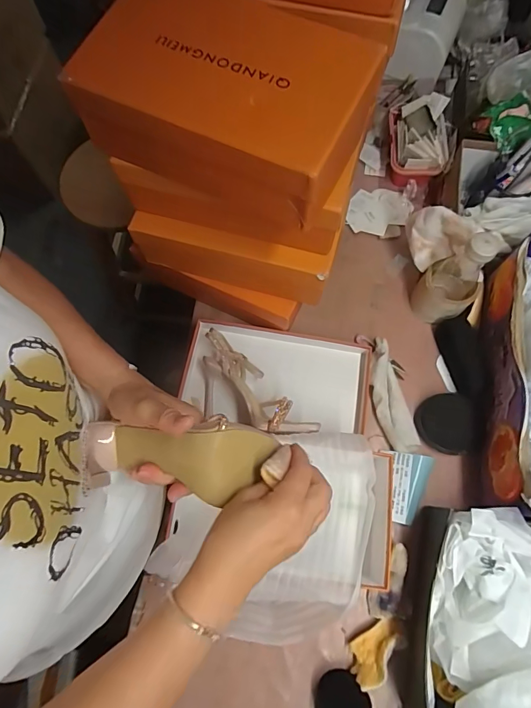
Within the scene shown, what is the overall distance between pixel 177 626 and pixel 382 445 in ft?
1.399

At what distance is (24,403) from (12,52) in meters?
1.461

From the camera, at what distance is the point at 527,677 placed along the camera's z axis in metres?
0.426

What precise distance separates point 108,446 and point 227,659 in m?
0.381

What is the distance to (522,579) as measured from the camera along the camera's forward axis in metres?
0.471

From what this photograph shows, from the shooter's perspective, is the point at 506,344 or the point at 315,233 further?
the point at 506,344

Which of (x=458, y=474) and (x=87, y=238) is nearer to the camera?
(x=458, y=474)

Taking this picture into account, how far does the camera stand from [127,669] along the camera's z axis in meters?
0.270

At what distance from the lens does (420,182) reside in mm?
776

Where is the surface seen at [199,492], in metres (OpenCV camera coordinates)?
(-0.059, 0.124, 0.357)

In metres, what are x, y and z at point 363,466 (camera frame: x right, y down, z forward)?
(0.132, 0.152, 0.542)

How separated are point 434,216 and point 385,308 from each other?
166 millimetres

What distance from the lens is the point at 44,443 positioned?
10.59 inches

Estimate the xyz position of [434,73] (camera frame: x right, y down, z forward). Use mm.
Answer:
(344, -572, 816)

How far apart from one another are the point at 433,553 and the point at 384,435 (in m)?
0.174

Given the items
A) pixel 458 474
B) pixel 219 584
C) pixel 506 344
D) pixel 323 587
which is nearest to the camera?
pixel 219 584

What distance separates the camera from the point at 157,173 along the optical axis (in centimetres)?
47.7

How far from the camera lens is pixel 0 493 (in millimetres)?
229

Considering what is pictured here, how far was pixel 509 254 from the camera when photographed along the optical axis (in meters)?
0.642

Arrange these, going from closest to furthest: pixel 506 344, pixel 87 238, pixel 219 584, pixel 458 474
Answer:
pixel 219 584
pixel 506 344
pixel 458 474
pixel 87 238

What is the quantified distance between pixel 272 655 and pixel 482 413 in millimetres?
459

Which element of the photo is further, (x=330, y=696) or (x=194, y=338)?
(x=194, y=338)

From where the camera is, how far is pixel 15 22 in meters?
1.182
